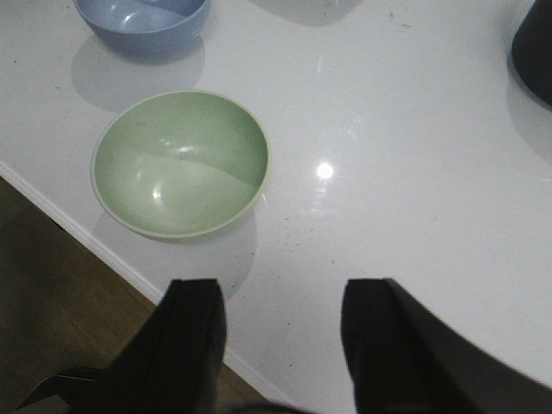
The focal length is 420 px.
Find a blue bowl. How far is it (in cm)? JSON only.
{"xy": [164, 34], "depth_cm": 39.7}
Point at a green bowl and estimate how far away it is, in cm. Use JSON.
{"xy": [181, 163], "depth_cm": 37.7}
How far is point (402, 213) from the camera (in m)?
0.374
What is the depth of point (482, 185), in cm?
39.0
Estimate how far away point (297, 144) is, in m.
0.404
